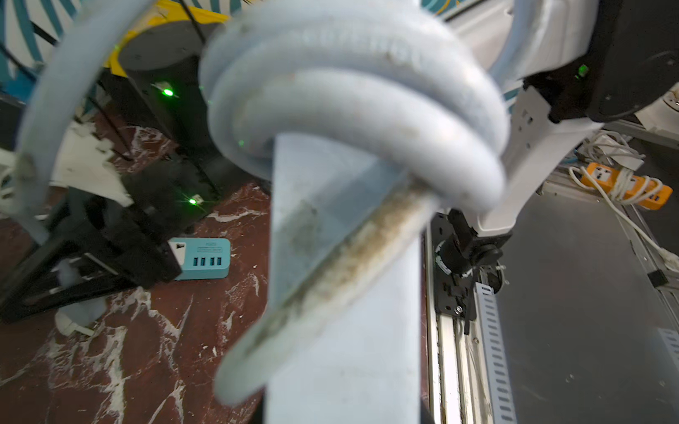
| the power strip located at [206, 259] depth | 41.5 centimetres |
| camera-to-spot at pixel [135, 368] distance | 36.1 centimetres |
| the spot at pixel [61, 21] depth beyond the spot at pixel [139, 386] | 14.3 centimetres |
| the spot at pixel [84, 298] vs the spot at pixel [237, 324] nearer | The spot at pixel [84, 298] |
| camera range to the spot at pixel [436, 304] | 48.8 centimetres |
